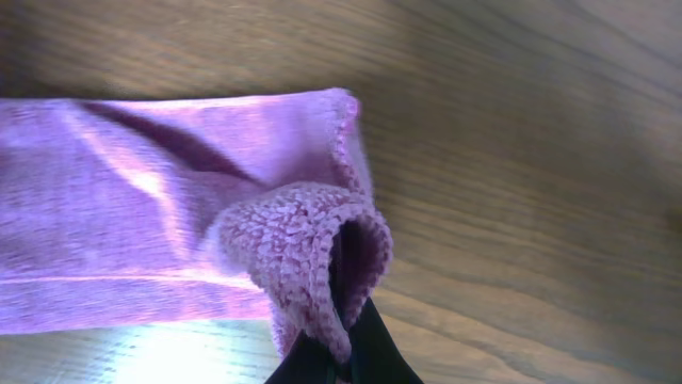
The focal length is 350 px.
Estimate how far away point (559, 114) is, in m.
0.218
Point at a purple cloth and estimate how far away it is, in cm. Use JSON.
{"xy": [178, 202], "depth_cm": 16.7}
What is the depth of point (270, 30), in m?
0.189
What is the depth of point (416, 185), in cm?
20.0
